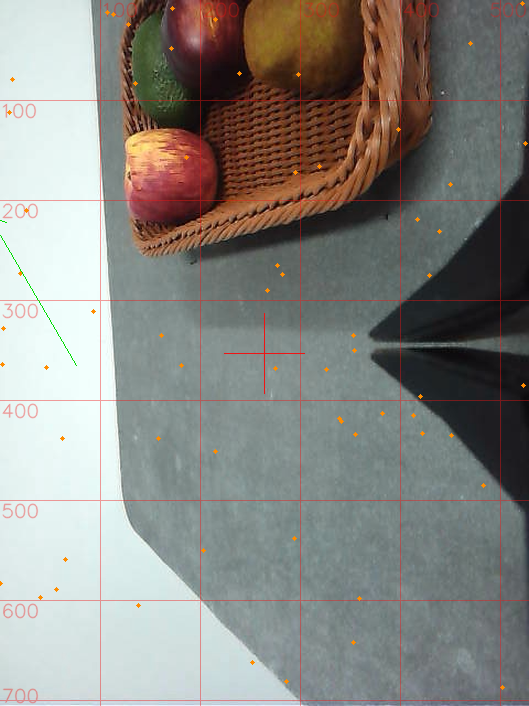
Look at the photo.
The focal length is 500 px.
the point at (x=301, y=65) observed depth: 0.245 m
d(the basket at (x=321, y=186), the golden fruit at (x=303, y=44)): 0.075 m
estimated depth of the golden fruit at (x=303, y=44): 0.238 m
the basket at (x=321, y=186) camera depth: 0.220 m
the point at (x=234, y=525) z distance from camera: 0.442 m
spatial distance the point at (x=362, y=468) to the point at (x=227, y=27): 0.285 m
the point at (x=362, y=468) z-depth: 0.300 m
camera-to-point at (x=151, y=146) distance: 0.359 m
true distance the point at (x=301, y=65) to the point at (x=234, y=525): 0.358 m
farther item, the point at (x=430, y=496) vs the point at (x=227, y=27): The point at (x=227, y=27)
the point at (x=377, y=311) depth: 0.281 m
